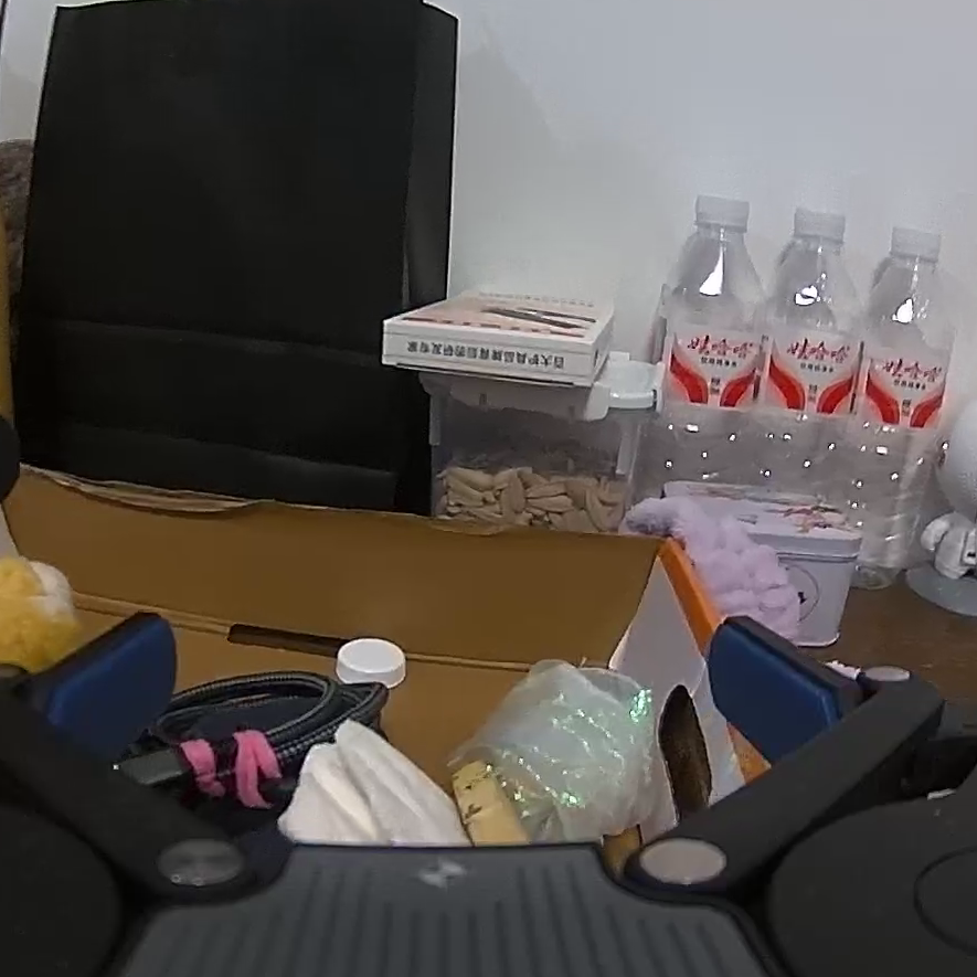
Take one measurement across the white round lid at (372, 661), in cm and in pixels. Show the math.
True size ≈ 3.0 cm
Opposite edges: (336, 658), (405, 665)
Size in pixels = √((405 − 336)² + (665 − 658)²) = 69 px
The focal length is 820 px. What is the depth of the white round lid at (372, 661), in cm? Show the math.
Distance from the camera = focal length × true size ÷ size in pixels = 820 × 3.0 ÷ 69 = 35.7 cm
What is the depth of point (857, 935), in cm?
4.4
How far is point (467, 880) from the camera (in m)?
0.054
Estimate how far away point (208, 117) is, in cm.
42.5
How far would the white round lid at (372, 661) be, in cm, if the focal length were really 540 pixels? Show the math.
Distance from the camera = focal length × true size ÷ size in pixels = 540 × 3.0 ÷ 69 = 23.5 cm
